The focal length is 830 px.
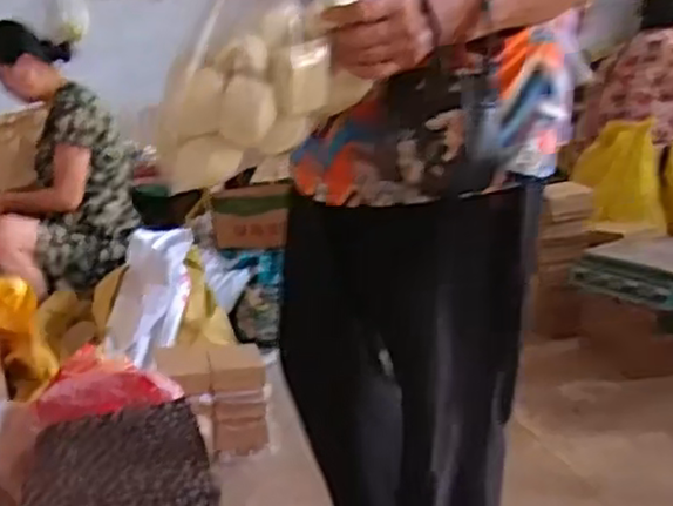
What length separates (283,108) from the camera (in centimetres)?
87.2

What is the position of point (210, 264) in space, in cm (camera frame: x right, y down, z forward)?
(-39.5, 3.7, 257.7)

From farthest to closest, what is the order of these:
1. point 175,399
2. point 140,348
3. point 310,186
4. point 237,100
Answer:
1. point 140,348
2. point 175,399
3. point 310,186
4. point 237,100

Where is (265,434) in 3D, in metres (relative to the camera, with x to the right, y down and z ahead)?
(-0.164, 0.416, 1.893)

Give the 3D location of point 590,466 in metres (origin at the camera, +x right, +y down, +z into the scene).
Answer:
(0.451, 0.395, 1.631)

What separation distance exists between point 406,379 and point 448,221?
24.8cm

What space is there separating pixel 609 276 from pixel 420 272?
150.0 cm

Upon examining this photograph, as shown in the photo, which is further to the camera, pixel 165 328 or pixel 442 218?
pixel 165 328

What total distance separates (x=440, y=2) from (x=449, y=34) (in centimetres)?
3.3

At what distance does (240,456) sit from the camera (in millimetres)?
1864

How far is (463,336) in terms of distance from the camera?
1.080 metres

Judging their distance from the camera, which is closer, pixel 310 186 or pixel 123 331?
pixel 310 186

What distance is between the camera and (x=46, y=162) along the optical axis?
2.475m

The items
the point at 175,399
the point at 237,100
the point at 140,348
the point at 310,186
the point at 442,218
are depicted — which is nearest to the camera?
the point at 237,100

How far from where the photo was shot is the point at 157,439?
136.8 cm

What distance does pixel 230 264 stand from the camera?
253.6cm

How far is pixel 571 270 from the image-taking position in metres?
2.525

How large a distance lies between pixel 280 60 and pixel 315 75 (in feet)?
0.126

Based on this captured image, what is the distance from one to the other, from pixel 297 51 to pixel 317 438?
2.266ft

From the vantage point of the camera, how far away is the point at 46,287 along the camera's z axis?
8.075 feet

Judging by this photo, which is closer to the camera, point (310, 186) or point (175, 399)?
point (310, 186)

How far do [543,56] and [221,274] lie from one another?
1673mm

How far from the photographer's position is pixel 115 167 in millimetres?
2567
